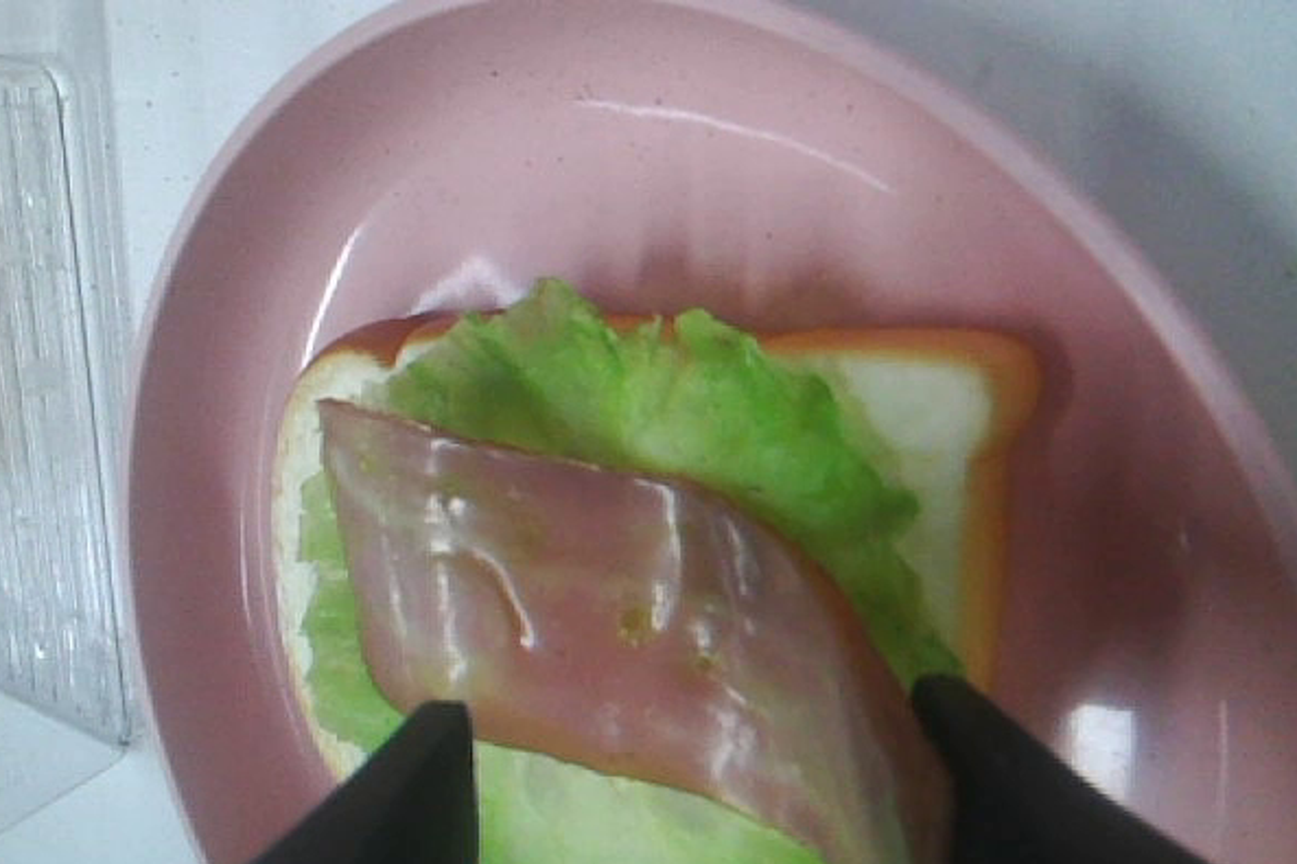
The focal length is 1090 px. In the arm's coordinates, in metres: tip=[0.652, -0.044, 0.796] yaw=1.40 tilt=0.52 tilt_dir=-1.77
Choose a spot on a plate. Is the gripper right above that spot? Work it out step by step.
Plate: at (740, 162)
Where the gripper would land: (671, 768)
Offset right in the picture ≈ -0.023 m (measured parallel to the ground, though from here the point appears right of the landing spot)
Offset up in the picture ≈ 0.060 m
Picture right, in the arm's axes = (cos(yaw), sin(yaw)) = (cos(1.40), sin(1.40)) = (0.170, 0.985)
Picture up, in the arm's axes = (-sin(yaw), cos(yaw)) = (-0.985, 0.170)
Move = offset right · picture right + offset up · picture up = -0.023 · (0.170, 0.985) + 0.060 · (-0.985, 0.170) = (-0.063, -0.012) m
Goal = tip + move = (0.652, -0.044) + (-0.063, -0.012) = (0.589, -0.056) m
Distance to move = √((-0.063)² + (-0.012)²) = 0.064 m
Lined up (within 0.02 m)? 0.064 ≥ 0.02, so no
